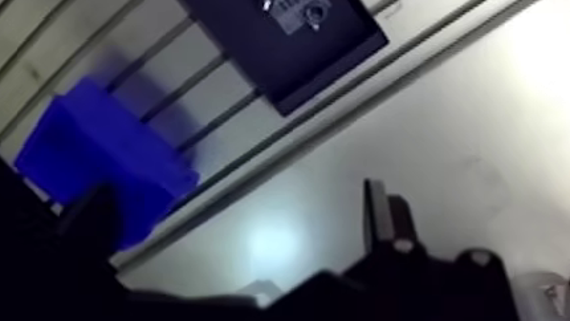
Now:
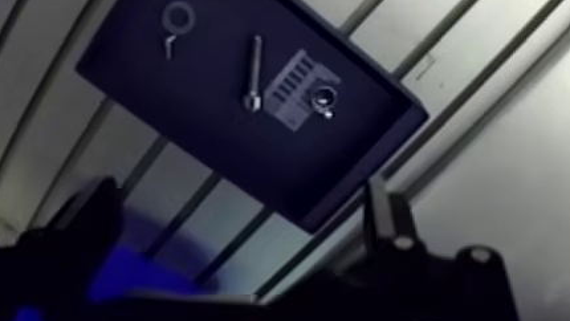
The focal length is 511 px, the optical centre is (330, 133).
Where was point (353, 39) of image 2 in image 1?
out of view
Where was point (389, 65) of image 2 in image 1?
[368, 2]
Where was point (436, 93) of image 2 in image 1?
[398, 32]
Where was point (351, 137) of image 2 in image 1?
[329, 49]
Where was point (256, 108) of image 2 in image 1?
[265, 9]
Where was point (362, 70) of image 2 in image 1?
[348, 1]
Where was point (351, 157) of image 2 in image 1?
[326, 64]
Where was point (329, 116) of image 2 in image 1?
[316, 28]
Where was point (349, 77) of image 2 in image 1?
[337, 4]
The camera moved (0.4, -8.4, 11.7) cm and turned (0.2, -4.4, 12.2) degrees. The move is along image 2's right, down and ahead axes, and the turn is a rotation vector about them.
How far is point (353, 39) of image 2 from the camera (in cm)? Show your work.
In image 1: out of view, so can't triangulate
Estimated depth ≈ 34.4 cm
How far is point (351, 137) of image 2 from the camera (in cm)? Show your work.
In image 1: (329, 49)
Lens distortion: small
Corrected for the turn = (329, 49) rotated by (-0.2, 4.4, -12.2) degrees = (350, 49)
Disparity in y = 49 - 137 = -88 px
Pixels from centre = 49 - 133 = -84 px
Depth = (focal length × move down - pixels from centre × move ahead) / disparity = (511 × (-8.4) - (-84) × 11.7) / (-88) = (-4292.4 - (-982.8)) / (-88) = -3309.6 / (-88) = 37.6 cm
